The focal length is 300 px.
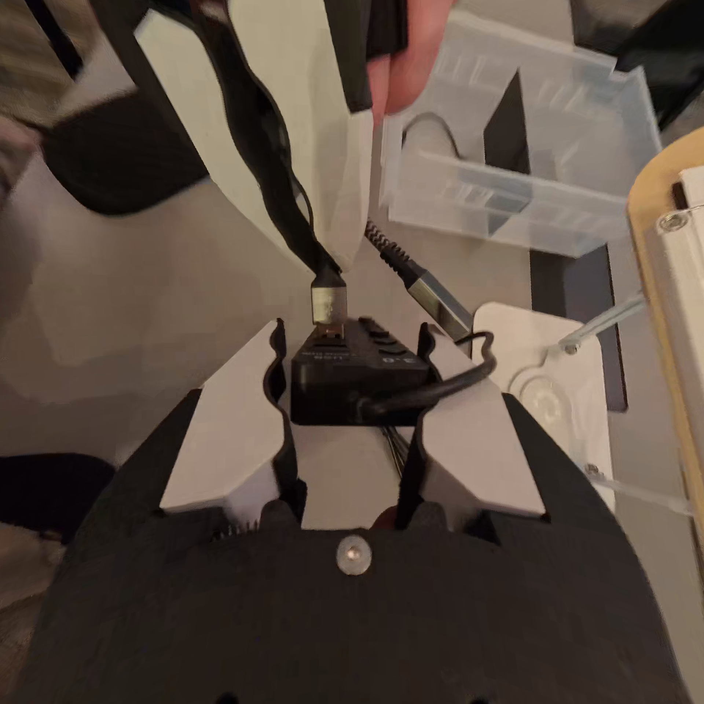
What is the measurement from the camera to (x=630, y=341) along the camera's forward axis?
1.231ft

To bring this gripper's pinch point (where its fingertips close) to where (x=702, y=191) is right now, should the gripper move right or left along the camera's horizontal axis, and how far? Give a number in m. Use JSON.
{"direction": "right", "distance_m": 0.215}

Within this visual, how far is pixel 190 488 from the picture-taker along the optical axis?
0.208 feet

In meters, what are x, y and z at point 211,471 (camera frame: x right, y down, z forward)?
(-0.032, 0.027, 0.067)

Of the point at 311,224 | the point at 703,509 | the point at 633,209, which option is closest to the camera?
the point at 311,224

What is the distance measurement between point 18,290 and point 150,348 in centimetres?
12.8

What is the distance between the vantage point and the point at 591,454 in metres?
0.320

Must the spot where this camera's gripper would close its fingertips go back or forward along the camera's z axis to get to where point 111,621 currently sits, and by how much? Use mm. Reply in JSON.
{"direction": "back", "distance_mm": 108}

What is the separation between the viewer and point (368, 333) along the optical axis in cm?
13.7

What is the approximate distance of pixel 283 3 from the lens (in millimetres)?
73

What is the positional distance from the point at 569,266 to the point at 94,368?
0.549 metres

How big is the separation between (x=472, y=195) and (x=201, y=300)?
29.7 centimetres

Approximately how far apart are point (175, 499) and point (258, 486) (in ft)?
0.054

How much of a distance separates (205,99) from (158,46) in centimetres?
1.8

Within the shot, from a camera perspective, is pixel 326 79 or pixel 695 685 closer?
pixel 326 79

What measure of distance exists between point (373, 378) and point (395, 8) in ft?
0.365

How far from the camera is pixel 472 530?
0.065m

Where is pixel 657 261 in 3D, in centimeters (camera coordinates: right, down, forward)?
(19.1, -5.7, 18.5)

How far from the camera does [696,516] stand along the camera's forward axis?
6.38 inches

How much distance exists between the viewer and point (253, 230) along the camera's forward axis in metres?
0.328

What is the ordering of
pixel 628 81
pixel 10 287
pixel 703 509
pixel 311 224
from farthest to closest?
pixel 628 81, pixel 10 287, pixel 703 509, pixel 311 224

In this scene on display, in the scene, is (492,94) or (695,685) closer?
(695,685)

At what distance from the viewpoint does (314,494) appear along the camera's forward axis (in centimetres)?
26.9

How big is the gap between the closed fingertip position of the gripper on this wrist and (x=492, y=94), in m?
0.438

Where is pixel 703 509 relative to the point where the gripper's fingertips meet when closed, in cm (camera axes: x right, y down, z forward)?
(18.7, 9.9, 0.5)

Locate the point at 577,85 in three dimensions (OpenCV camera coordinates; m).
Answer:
(0.283, -0.334, 0.370)

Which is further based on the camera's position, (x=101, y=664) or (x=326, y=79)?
(x=326, y=79)
